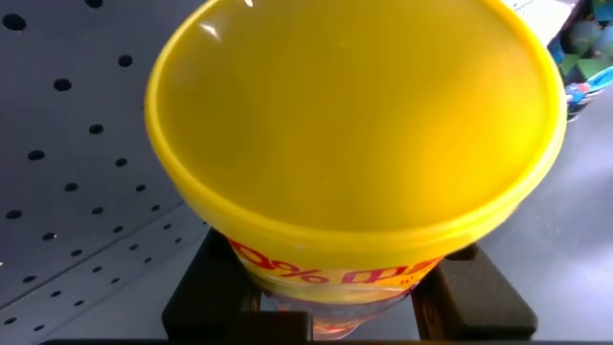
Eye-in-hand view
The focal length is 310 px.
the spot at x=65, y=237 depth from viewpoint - 19cm
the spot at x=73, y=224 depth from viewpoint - 19cm
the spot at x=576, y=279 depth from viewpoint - 24cm
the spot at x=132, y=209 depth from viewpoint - 21cm
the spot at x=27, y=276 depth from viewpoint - 19cm
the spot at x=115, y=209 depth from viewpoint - 20cm
